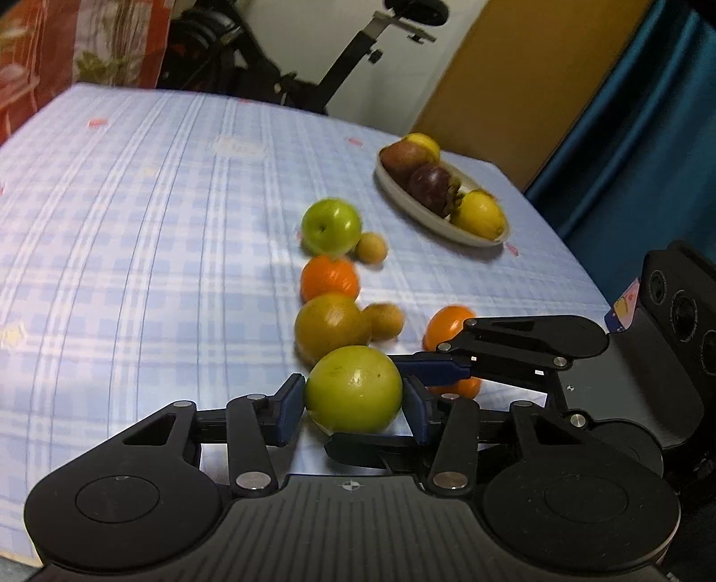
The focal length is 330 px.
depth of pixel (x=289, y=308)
Maybe 21.3 cm.
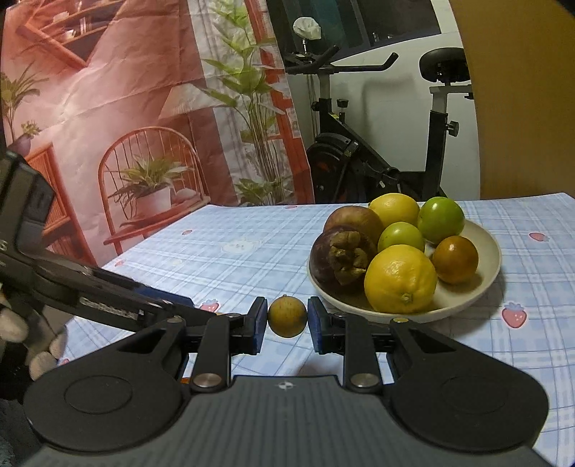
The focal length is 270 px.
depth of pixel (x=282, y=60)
Maybe 101.8 cm.
